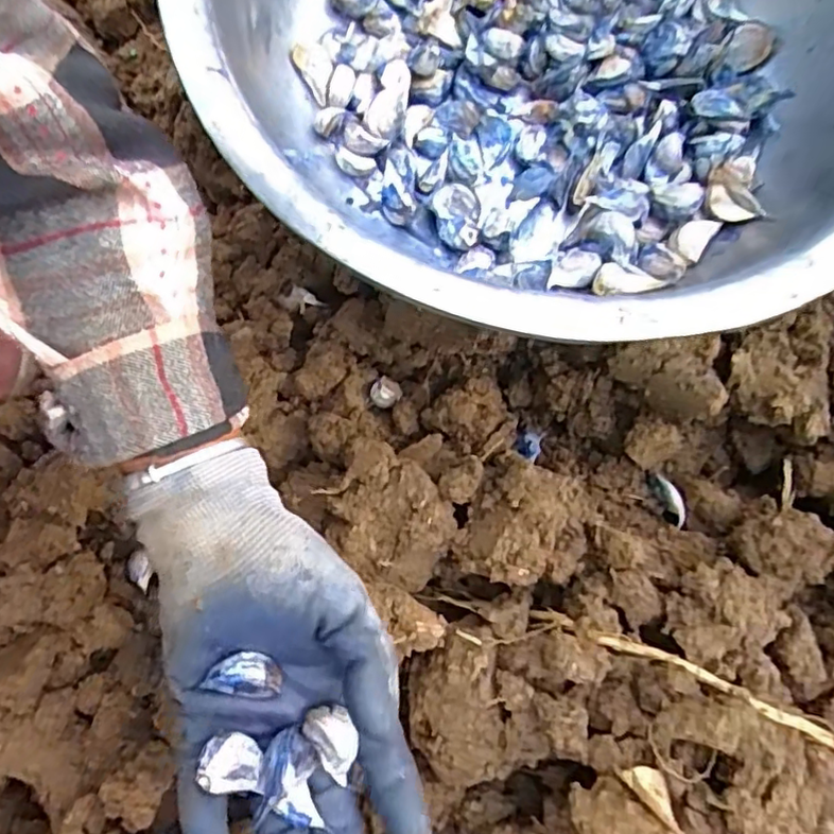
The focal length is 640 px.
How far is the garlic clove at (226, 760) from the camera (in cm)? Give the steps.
Edges: (197, 763), (263, 763)
True size ≈ 2.7 cm
Apparent size = 263 - 197 = 66 px
Distance from the camera = focal length · true size / apparent size = 640 · 2.7 / 66 = 26.2 cm
